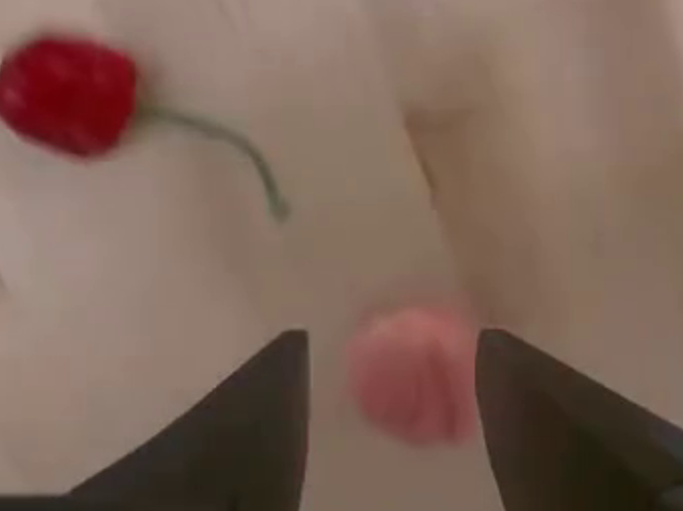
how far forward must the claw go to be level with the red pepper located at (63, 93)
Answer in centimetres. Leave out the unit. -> 2.6
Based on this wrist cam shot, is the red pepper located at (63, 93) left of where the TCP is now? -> Yes.
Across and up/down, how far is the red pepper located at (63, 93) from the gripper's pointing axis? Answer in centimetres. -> left: 6.1 / up: 3.9
